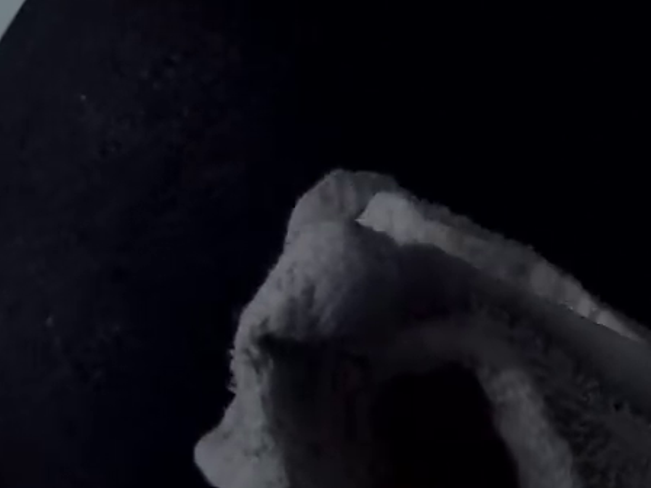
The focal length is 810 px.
Checking: how far is pixel 250,292 from my camera right now, in mm? Number only.
=> 229
Give the depth of pixel 29,160 relative to the camera. I need it in mm. Number only.
=> 319
Measure pixel 83,413 to pixel 153,116, straight line. I need it in mm. Number only.
=> 106
For this image, determine the depth of pixel 19,446. I need it in mm. Number only.
=> 278
Estimate depth: pixel 99,50. I need it in mm. Number only.
=> 310
Judging from the image, how far is pixel 121,442 from pixel 99,50, in mm? Number only.
=> 160
How far does pixel 83,413 lie from the point of view of this shot, in mm? Number only.
=> 260
pixel 121,442 further than 520 millimeters from cam
Yes or no?
=> no
